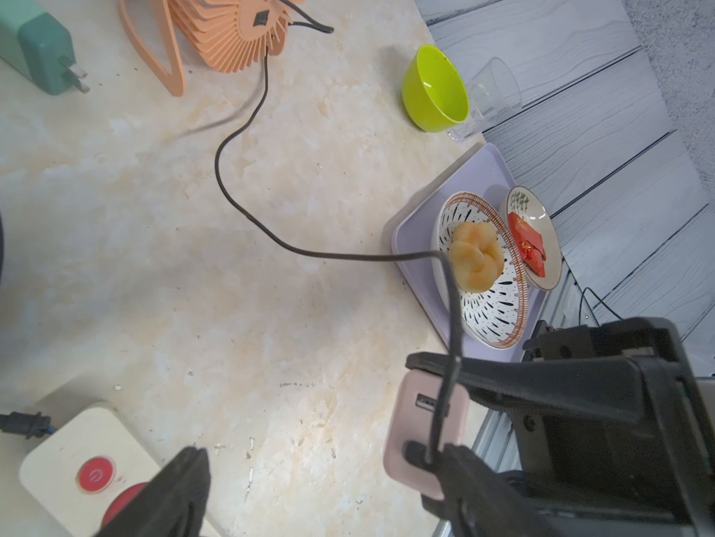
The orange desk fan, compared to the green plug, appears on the right side in the image.
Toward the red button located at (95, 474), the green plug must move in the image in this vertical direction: down.
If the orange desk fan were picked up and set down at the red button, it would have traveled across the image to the left.
